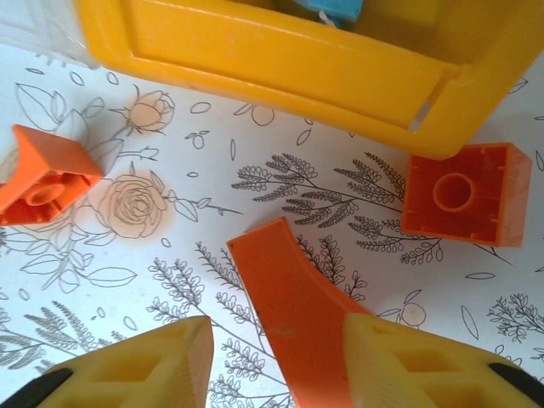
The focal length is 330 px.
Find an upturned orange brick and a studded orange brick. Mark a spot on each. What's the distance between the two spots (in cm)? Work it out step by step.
Upturned orange brick: at (463, 195), depth ≈ 10.9 cm
Studded orange brick: at (42, 174), depth ≈ 10.6 cm
Gap across the image ≈ 13.8 cm
Depth gap = 10.9 - 10.6 = 0.3 cm
Total distance = sqrt(gap across the image^2 + depth gap^2) = sqrt(13.8^2 + 0.3^2) = 13.8 cm
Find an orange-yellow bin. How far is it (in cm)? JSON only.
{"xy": [280, 51], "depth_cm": 9.3}
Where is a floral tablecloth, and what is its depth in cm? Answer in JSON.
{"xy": [170, 256], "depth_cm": 13.5}
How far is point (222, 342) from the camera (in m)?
0.134
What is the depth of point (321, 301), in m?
0.097
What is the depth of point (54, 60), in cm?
13.9
